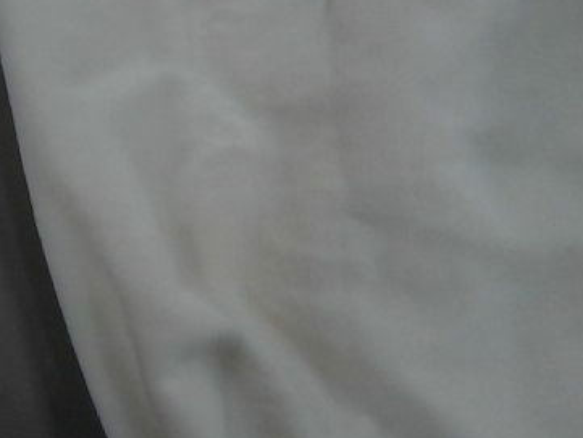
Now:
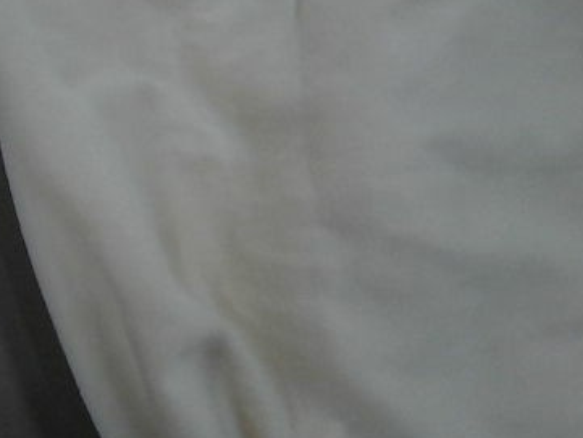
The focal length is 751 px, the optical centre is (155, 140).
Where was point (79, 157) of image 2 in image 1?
[110, 151]
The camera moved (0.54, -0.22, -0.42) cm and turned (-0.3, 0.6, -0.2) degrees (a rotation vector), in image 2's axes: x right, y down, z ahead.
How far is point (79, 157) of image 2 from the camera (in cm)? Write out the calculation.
Same point in image 1: (110, 151)
Lens distortion: small
Corrected for the turn = (110, 151) rotated by (0.3, -0.6, 0.2) degrees = (102, 147)
Shift in x = 102 - 79 = 23 px
Pixels from centre = 102 - 155 = -53 px
Depth = (focal length * move right - pixels from centre * move ahead) / shift = (751 * 0.54 - (-53) * (-0.42)) / 23 = (405.54 - 22.26) / 23 = 383.28 / 23 = 16.7 cm
